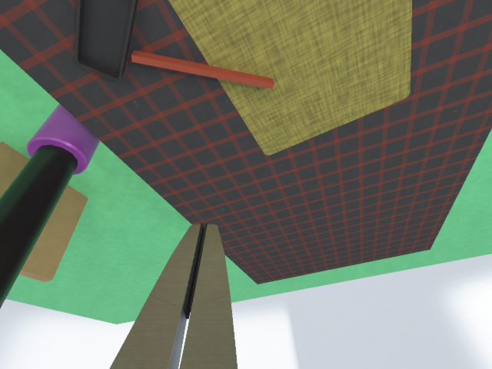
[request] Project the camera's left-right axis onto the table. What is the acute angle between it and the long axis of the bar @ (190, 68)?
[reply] 13°.
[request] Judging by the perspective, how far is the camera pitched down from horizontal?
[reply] 41°.
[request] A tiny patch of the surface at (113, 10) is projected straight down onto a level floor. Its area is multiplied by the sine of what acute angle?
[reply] 90°.
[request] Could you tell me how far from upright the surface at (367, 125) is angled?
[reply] 90°.
